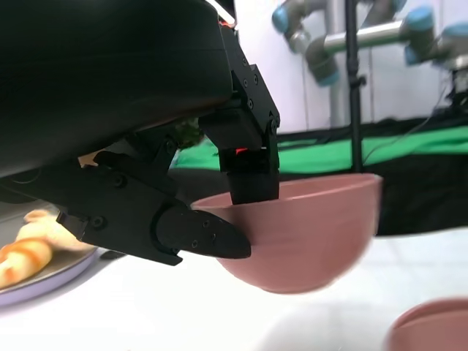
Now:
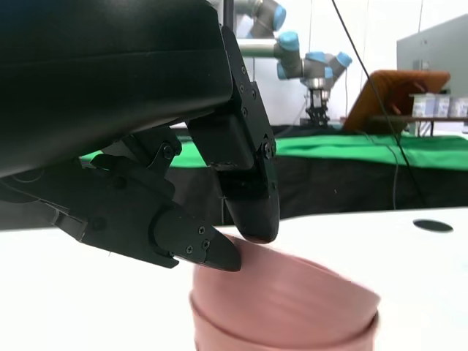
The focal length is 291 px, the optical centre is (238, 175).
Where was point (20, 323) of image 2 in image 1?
[182, 324]
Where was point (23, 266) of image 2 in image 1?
[176, 270]
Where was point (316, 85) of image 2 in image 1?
[459, 65]
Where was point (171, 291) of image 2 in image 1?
[316, 309]
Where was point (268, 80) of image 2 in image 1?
[389, 69]
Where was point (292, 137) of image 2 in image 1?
[431, 130]
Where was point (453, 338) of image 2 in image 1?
out of view
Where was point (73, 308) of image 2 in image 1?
[223, 316]
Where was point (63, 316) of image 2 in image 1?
[216, 323]
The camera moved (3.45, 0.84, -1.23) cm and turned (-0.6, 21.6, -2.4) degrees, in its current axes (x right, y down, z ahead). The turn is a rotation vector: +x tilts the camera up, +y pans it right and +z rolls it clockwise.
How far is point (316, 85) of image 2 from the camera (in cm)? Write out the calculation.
In image 1: (459, 65)
Lens distortion: small
Without the rotation = (459, 65) rotated by (0.6, -21.6, 2.4) degrees = (323, 87)
Shift in x = 323 - 316 = 7 px, too small to triangulate
Depth: about 116.9 cm
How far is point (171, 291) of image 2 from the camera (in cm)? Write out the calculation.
In image 1: (316, 309)
Lens distortion: small
Without the rotation = (316, 309) rotated by (0.6, -21.6, 2.4) degrees = (199, 303)
Shift in x = 199 - 171 = 28 px
Pixels from centre = 199 - 238 = -39 px
Depth = (focal length * move right - pixels from centre * move ahead) / shift = (291 * 3.45 - (-39) * (-1.23)) / 28 = (1003.95 - 47.97) / 28 = 955.98 / 28 = 34.1 cm
